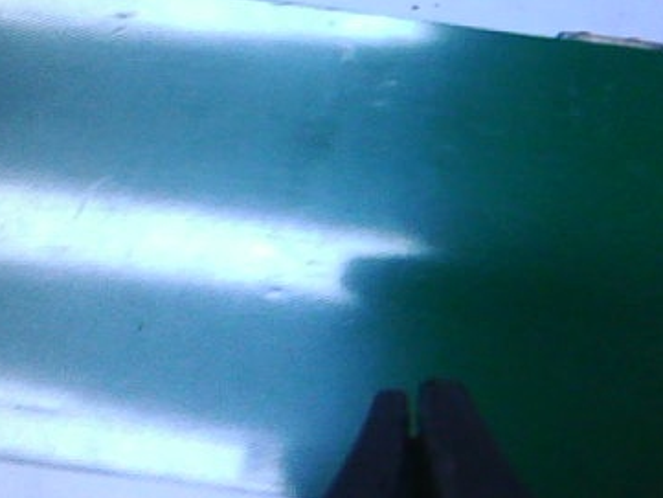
Input: What's the distance to pixel 78,219 from the camera position? Reply in plain English.
Output: In camera coordinates, pixel 78,219 has a depth of 27.6 cm.
Input: In this picture, how far from the camera is pixel 608,388? Reply in plain English.
Output: Pixel 608,388 lies at roughly 26.0 cm from the camera.
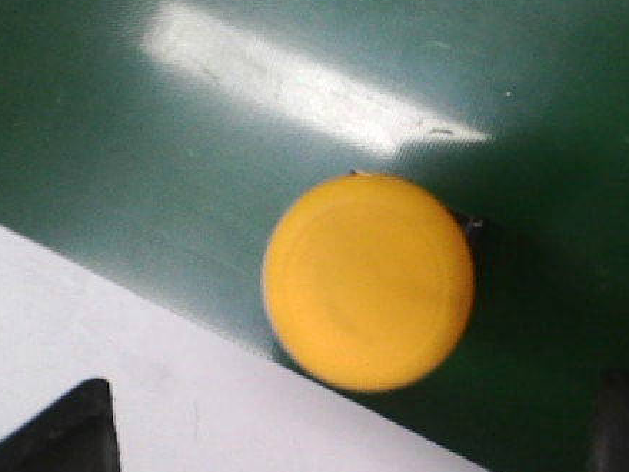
Input: What's the distance to pixel 189,376 from the camera position? Reply in plain English.
Output: In camera coordinates, pixel 189,376 has a depth of 28.5 cm.
Input: In this picture, how far from the camera is pixel 103,165? Reply in plain English.
Output: Pixel 103,165 lies at roughly 20.9 cm from the camera.
